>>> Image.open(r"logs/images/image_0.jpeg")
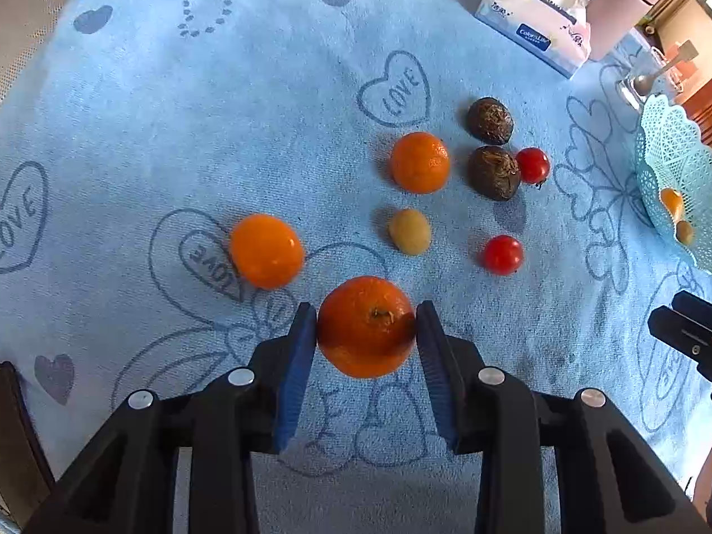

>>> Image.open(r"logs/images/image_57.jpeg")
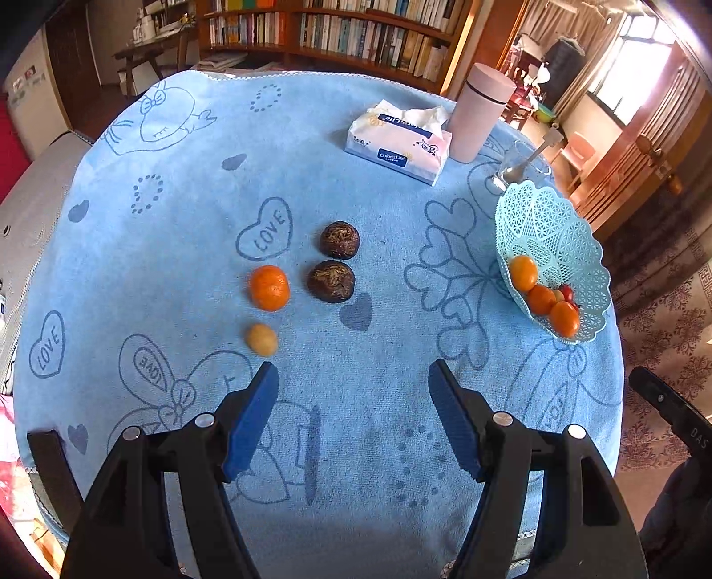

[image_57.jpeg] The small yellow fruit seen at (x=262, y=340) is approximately 2.9 cm in width.
